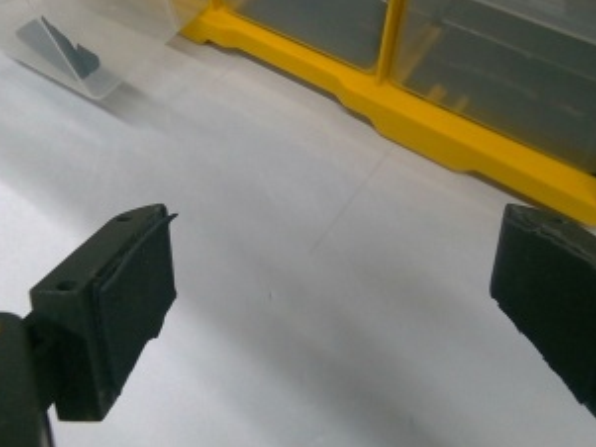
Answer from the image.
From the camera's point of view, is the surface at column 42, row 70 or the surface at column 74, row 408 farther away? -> surface at column 42, row 70
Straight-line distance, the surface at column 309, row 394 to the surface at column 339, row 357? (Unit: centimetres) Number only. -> 2.0
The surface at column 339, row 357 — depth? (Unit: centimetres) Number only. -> 18.8
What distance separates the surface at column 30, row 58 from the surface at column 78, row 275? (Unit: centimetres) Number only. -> 23.4
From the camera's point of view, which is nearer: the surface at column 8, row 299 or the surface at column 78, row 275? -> surface at column 78, row 275
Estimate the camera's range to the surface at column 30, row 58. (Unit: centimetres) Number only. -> 24.3
